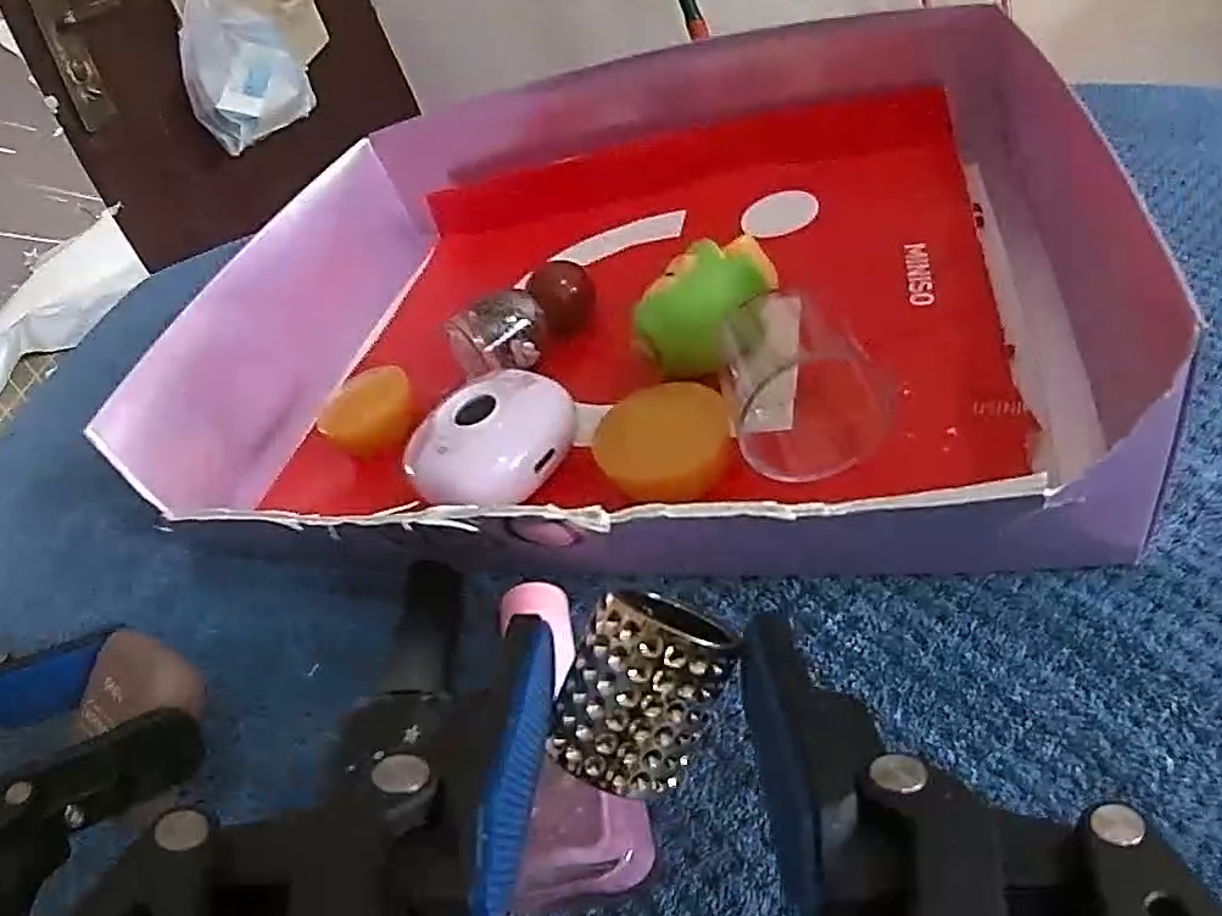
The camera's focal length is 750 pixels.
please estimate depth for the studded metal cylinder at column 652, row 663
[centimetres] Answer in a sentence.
The studded metal cylinder at column 652, row 663 lies at roughly 11.2 centimetres from the camera.
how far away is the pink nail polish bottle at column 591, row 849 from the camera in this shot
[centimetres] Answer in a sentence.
The z-distance from the camera to the pink nail polish bottle at column 591, row 849 is 12.3 centimetres.
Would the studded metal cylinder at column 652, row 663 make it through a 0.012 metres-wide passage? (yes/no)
No
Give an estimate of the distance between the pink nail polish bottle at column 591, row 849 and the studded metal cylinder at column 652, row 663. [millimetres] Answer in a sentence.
The vector from the pink nail polish bottle at column 591, row 849 to the studded metal cylinder at column 652, row 663 has a length of 44 millimetres.
